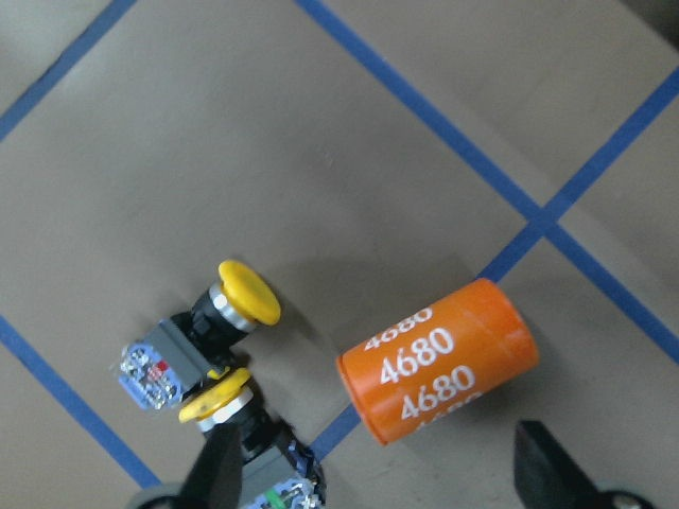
Prompt: Going sideways from the right border of the picture to the orange cylinder at x=468, y=344, would the path cross the yellow cap at x=246, y=291's horizontal position?
(a) no
(b) yes
Response: (a) no

Prompt: If the image were flipped left-to-right, on which side of the yellow cap at x=246, y=291 would the orange cylinder at x=468, y=344 be, left or right?
(a) left
(b) right
Response: (a) left

